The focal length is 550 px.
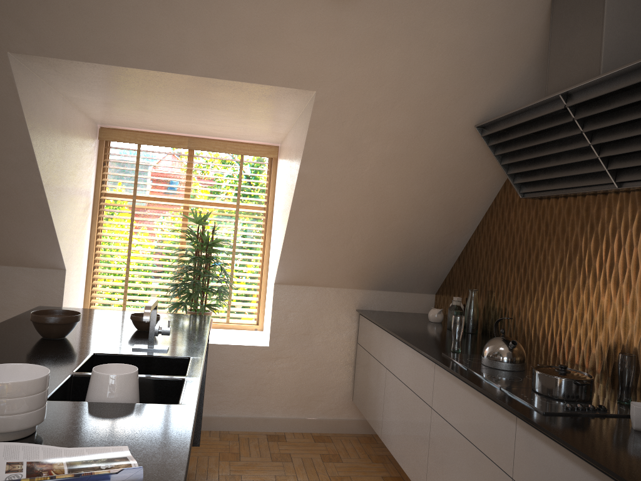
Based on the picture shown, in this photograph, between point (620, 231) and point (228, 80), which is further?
point (228, 80)

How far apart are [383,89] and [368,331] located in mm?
1796

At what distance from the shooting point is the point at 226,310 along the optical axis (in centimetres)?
457

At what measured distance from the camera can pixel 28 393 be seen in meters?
1.34

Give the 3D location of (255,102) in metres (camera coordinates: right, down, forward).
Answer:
(-0.37, -0.65, 3.17)

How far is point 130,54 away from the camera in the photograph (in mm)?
2603

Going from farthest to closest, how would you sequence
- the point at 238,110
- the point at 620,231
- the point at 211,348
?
the point at 211,348, the point at 238,110, the point at 620,231

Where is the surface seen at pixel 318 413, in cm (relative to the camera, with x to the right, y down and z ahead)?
(-1, 147, 414)

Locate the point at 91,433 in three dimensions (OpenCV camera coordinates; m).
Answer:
(-0.58, 0.55, 1.42)

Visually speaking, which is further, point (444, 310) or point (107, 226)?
point (107, 226)

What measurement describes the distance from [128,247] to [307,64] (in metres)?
2.55

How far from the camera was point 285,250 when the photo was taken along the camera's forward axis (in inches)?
150

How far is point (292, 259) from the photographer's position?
3884 mm

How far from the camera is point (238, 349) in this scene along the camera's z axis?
405cm

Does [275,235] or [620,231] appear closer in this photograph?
[620,231]

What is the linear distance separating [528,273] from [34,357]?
2418 millimetres

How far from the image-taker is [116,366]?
72.8 inches

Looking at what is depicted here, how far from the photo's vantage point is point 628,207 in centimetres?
232

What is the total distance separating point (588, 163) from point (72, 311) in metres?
2.42

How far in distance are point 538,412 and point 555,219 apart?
1.23 metres

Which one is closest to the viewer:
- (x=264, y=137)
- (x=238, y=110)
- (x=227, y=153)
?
(x=238, y=110)

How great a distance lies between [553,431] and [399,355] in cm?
152

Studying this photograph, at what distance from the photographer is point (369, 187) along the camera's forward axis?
3.36 meters
